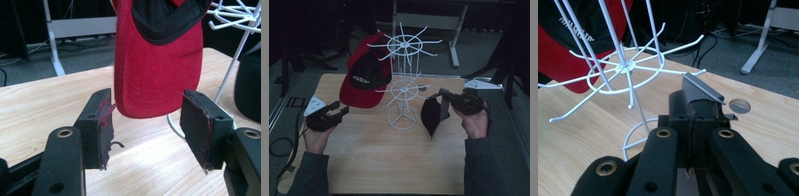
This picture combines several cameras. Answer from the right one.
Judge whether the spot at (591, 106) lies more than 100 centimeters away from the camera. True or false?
False

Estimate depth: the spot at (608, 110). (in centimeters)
It's roughly 45.5 centimeters from the lens.

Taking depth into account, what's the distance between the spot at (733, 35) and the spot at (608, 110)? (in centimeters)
They're about 142.7 centimeters apart.

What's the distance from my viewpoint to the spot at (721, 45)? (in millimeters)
About 1767 millimeters.

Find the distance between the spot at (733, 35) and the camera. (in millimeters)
Its depth is about 1544 millimeters.

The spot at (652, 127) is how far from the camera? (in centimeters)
The depth is 40.5 centimeters.

